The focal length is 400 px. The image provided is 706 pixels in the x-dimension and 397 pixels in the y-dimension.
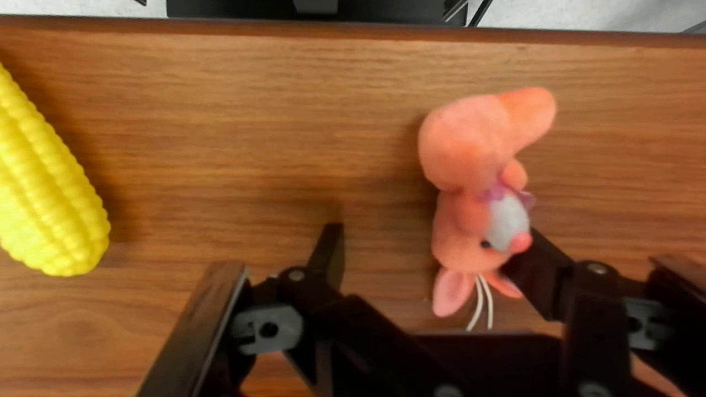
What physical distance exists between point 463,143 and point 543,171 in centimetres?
4.8

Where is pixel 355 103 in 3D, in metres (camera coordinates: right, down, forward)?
(0.000, -0.036, 0.151)

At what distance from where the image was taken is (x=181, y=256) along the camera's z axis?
16.1cm

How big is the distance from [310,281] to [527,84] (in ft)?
0.35

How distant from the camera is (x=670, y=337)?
11.3 centimetres

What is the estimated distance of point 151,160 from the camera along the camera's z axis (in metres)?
0.15

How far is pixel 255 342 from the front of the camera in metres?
0.11

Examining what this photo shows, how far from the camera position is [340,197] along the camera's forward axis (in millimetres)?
158

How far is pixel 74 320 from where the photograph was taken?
0.542 feet

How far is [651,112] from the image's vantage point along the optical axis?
0.16 meters

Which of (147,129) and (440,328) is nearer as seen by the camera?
(147,129)

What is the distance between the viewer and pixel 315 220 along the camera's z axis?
0.16 meters

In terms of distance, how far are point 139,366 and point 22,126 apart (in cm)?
10.3

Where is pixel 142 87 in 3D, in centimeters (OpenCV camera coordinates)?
(-7.7, -4.1, 14.7)

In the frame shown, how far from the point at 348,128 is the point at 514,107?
59 mm

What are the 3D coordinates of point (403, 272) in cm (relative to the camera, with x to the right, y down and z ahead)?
(2.0, 3.0, 16.7)

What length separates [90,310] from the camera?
0.540 feet

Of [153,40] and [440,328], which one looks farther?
[440,328]

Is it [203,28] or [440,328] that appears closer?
[203,28]

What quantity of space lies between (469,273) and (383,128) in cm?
6.7

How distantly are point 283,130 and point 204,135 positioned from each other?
0.097 ft
